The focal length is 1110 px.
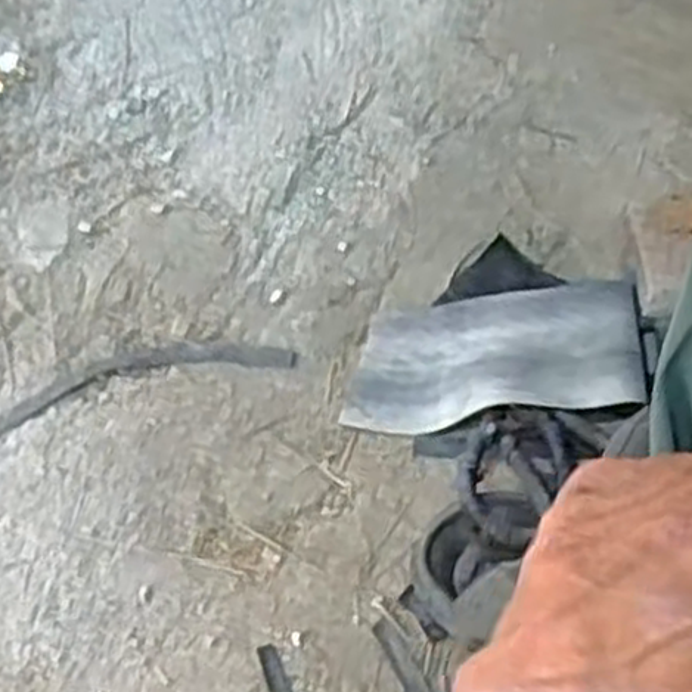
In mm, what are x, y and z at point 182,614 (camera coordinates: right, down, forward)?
(-100, 166, 687)

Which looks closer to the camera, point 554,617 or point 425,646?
point 554,617

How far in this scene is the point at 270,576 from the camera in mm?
700

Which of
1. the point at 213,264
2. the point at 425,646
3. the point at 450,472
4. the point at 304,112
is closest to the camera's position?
the point at 425,646

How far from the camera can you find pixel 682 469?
1.058 feet

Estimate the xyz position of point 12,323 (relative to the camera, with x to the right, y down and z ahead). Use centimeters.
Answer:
(-23.7, -1.4, 82.9)

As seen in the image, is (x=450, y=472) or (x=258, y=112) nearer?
(x=450, y=472)

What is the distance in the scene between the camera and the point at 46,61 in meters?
0.976

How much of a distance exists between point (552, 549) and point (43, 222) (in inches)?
25.80

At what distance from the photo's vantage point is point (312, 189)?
0.893 meters

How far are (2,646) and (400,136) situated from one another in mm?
494

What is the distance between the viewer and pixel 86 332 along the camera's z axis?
82.1 cm

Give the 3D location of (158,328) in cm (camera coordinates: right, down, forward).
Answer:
(-13.4, -1.2, 82.1)

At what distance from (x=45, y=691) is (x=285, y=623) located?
0.478 ft

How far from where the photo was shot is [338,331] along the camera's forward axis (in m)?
0.809

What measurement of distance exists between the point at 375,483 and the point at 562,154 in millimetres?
335

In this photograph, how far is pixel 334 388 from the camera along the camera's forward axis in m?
0.783

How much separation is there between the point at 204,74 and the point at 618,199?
0.370 metres

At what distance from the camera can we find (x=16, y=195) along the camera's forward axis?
0.903 meters

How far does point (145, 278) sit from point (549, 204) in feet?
1.032

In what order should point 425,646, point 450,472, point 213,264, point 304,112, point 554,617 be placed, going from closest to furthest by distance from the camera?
point 554,617, point 425,646, point 450,472, point 213,264, point 304,112

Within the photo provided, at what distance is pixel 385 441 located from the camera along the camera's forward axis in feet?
2.480

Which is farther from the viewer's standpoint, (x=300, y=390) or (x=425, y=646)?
(x=300, y=390)
